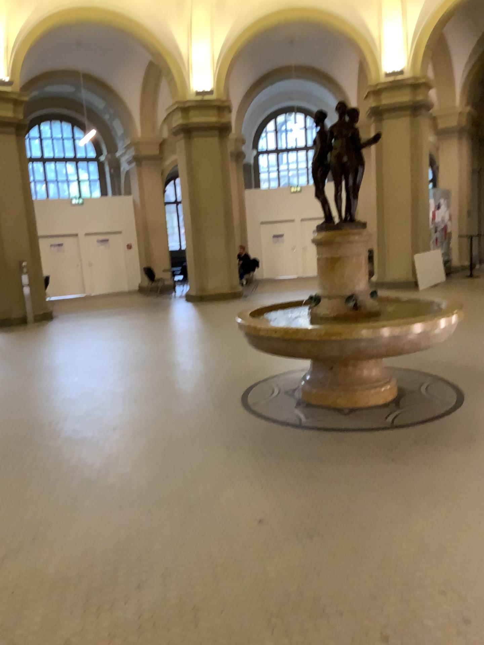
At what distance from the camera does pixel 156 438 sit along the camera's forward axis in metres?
4.14

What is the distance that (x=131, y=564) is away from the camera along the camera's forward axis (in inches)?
99.6

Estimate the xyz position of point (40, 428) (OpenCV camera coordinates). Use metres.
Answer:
(-1.70, 0.91, 4.48)

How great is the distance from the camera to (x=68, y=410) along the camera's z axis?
192 inches

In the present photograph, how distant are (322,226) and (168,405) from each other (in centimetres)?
213

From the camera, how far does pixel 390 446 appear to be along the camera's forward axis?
3.71 meters

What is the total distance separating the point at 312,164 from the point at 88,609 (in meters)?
3.83

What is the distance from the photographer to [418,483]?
123 inches

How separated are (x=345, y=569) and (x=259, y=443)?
5.15ft

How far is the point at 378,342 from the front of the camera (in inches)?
154

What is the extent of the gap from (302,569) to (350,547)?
29cm

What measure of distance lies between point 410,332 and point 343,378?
88cm

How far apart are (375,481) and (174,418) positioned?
77.7 inches

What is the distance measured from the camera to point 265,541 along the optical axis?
8.67 feet

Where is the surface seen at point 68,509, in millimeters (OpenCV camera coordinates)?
(-1019, 1097, 3107)

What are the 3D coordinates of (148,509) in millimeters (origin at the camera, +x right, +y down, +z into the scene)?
(-538, 1075, 3043)

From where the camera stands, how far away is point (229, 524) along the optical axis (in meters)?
2.83

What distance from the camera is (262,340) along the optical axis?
14.1ft
